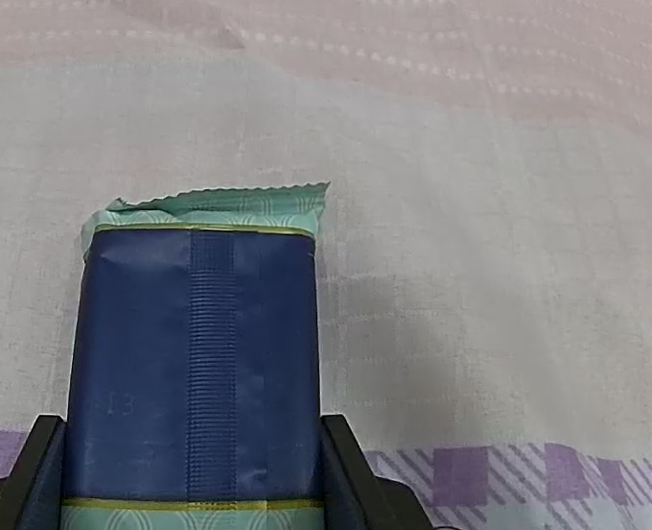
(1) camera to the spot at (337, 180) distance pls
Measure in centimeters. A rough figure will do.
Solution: 16cm
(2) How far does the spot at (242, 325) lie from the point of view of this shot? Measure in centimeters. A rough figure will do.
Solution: 11cm
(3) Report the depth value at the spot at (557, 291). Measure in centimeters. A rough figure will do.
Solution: 16cm
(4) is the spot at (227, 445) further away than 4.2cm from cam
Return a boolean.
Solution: True
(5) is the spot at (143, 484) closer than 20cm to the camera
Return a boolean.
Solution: True
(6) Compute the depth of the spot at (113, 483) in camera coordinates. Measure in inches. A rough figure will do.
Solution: 4in
